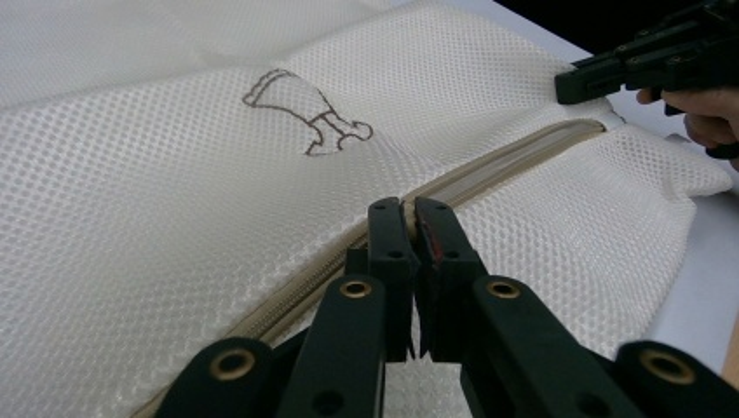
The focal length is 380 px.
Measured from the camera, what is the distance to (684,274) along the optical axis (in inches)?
9.31

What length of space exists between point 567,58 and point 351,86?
29.2 cm

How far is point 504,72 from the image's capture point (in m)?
0.296

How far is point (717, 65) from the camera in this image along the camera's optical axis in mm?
232

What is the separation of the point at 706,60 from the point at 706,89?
22 mm

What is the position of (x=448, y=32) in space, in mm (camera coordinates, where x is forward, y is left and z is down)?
(301, -63, -141)

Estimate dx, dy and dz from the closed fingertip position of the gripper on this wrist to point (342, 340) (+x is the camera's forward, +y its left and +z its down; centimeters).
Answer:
(-5.4, 1.4, 1.3)

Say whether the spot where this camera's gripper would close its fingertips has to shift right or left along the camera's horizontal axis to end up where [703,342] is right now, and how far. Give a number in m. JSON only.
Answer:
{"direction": "right", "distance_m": 0.172}

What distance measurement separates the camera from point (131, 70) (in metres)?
0.249

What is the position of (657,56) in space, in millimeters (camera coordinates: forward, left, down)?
(256, -197, -104)

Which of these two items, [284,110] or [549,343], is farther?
[284,110]

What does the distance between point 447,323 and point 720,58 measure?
27.3 cm

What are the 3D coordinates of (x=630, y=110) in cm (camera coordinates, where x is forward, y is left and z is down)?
(35.3, -24.5, -9.3)

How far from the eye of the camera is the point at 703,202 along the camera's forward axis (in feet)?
0.958

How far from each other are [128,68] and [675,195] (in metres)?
0.373

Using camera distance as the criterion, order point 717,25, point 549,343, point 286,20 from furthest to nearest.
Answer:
point 286,20
point 717,25
point 549,343

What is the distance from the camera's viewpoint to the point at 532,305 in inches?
2.62

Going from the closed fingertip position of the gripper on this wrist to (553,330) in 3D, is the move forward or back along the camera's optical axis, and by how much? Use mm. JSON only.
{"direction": "back", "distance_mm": 53}

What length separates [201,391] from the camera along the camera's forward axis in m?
0.053

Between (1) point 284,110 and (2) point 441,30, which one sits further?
(2) point 441,30

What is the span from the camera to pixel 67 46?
0.250 meters

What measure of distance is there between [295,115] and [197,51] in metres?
0.107

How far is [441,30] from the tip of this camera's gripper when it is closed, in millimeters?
245

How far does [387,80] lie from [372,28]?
48 millimetres

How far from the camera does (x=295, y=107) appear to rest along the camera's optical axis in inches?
9.46

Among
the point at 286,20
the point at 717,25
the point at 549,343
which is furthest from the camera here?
the point at 286,20
